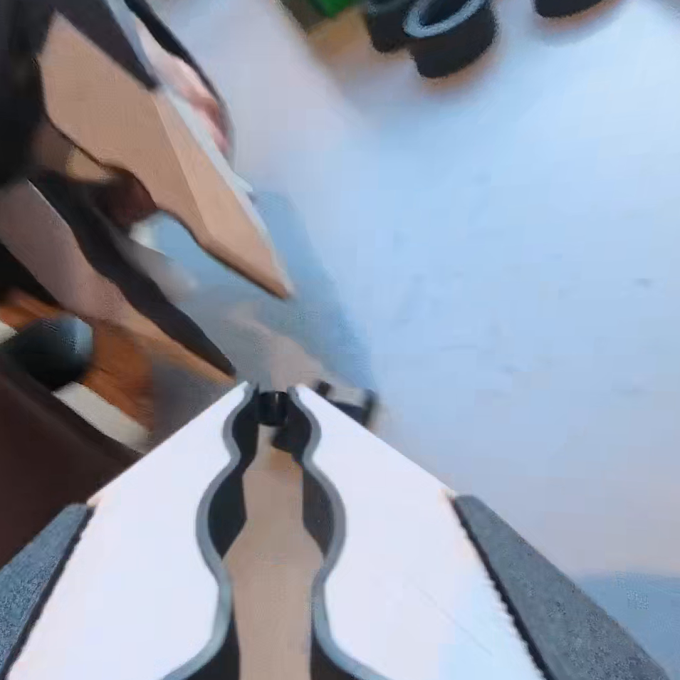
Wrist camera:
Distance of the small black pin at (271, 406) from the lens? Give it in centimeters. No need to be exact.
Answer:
about 14 centimeters
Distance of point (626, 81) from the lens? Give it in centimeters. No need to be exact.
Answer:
about 27 centimeters
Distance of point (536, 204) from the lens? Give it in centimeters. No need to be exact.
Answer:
about 26 centimeters
